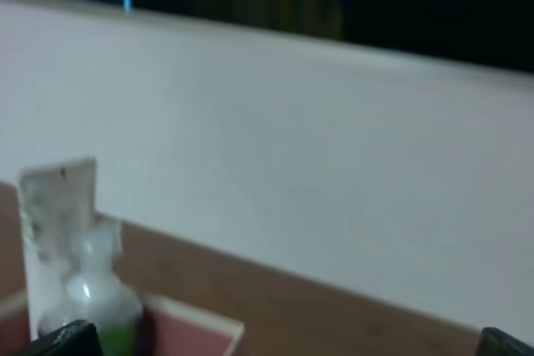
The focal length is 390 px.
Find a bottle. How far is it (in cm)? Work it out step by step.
Position in the image: (101, 302)
Opposite edges: (70, 276), (142, 309)
Apparent span = √((142 − 70)² + (309 − 276)²) = 79 px
Physical span ≈ 6.4 cm
Distance from the camera = focal length × physical span ÷ apparent span = 390 × 6.4 ÷ 79 = 31.6 cm
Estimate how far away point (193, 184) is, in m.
0.678
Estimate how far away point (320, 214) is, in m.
0.622
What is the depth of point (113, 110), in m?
0.685
